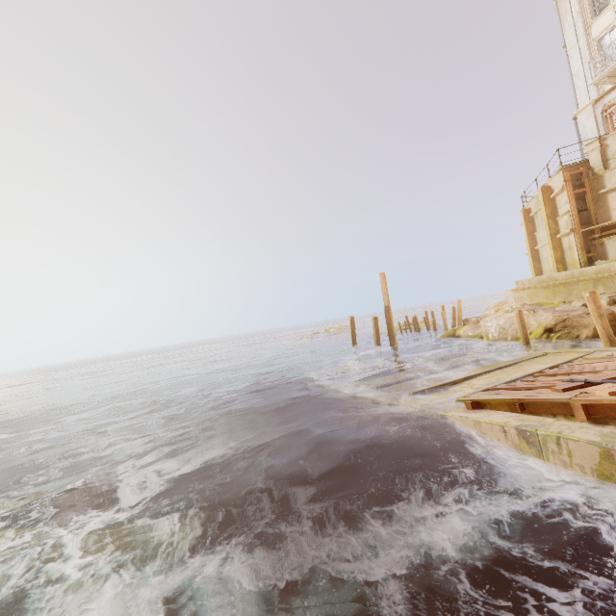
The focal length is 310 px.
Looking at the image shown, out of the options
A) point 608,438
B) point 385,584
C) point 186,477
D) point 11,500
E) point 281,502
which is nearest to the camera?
point 385,584

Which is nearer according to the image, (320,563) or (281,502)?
(320,563)

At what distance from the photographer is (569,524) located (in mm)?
3967

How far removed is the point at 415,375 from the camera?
36.4 ft

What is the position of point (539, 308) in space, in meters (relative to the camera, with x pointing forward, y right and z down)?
(14.19, 10.66, 0.02)

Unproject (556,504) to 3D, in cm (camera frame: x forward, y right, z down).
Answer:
(428, 346, 274)

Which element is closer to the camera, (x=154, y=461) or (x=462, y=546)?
(x=462, y=546)

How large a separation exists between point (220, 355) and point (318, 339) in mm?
17092

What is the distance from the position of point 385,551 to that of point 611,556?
8.21 ft

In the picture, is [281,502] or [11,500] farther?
[11,500]

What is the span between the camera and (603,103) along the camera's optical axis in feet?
58.7

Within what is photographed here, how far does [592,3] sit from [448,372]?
24.4m

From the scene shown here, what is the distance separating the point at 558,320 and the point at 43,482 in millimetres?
18748

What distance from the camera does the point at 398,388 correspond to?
9.38 m

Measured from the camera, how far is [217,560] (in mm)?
4398

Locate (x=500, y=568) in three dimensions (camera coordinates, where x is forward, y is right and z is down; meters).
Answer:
(3.58, 2.24, 3.03)

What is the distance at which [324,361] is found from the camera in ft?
82.3

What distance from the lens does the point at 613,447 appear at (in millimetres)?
3691

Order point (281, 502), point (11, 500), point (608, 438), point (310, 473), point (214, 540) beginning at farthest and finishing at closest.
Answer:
point (11, 500), point (310, 473), point (281, 502), point (214, 540), point (608, 438)

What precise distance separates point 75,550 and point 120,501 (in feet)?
5.76

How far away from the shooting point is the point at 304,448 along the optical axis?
8.41 metres

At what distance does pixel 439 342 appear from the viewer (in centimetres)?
2091

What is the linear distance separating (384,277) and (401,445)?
16.2 metres
